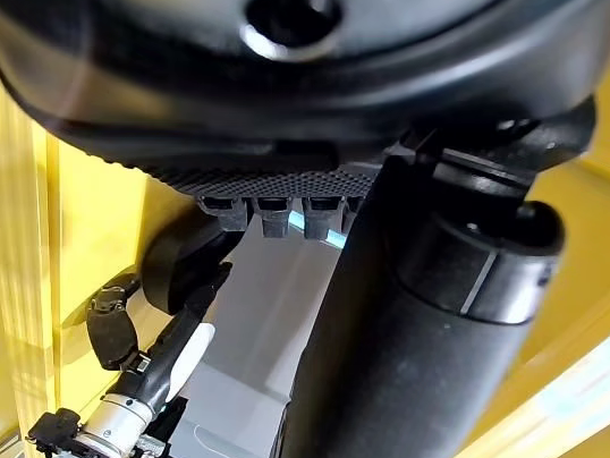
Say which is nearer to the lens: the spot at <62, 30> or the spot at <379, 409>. the spot at <62, 30>
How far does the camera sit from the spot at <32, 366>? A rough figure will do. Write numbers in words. three hundred twenty-nine millimetres
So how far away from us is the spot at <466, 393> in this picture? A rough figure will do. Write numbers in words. seventy millimetres
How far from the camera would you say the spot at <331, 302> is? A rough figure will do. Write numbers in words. eighty-three millimetres
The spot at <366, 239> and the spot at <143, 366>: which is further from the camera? the spot at <143, 366>
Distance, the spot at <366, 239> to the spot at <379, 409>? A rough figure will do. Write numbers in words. thirty-nine millimetres
